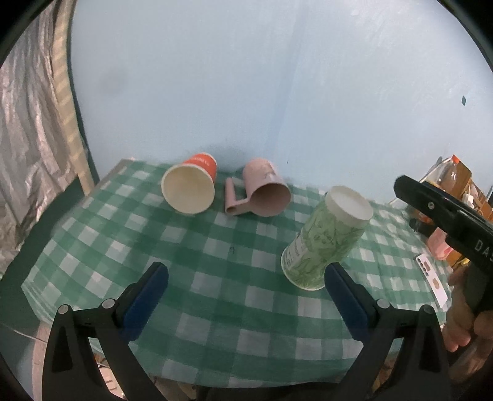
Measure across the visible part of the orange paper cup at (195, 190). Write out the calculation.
True size ≈ 8.4 cm
Endpoints: (181, 162), (205, 210)
Size in the image = √((205 - 181)² + (210 - 162)²) = 54 px
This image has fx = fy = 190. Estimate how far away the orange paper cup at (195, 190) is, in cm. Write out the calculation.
Depth = focal length × true size / size in the image = 190 × 8.4 / 54 = 29.6 cm
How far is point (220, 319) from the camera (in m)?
0.190
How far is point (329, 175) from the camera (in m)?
0.424
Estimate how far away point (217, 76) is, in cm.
29.3
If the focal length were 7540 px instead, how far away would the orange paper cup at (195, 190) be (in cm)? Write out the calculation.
Depth = focal length × true size / size in the image = 7540 × 8.4 / 54 = 1172.9 cm
